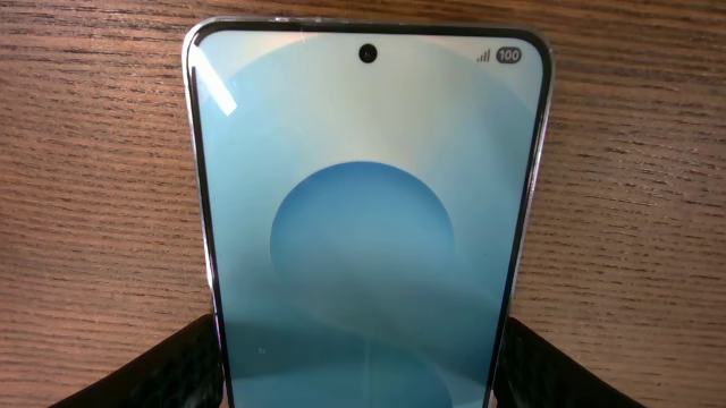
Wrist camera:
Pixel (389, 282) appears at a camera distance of 8.6 cm.
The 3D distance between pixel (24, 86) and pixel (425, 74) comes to 8.6 cm.
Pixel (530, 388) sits 7.5 cm from the camera.
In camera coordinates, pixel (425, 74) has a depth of 7.1 cm.
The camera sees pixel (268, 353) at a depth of 9.1 cm.
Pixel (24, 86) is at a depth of 7.9 cm.
